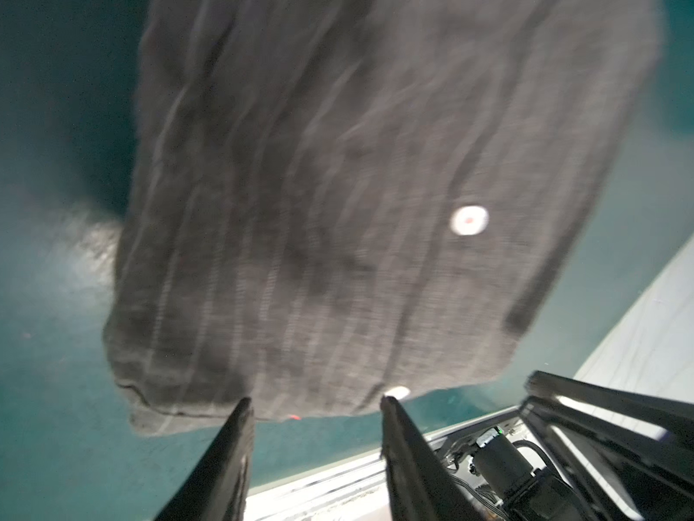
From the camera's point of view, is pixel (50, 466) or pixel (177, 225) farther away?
pixel (50, 466)

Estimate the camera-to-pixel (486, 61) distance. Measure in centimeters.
8.6

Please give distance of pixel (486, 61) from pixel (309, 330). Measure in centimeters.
9.7

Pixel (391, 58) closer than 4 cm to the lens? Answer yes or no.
No.

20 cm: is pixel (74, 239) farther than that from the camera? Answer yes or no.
No.

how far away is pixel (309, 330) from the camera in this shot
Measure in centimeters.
11.0

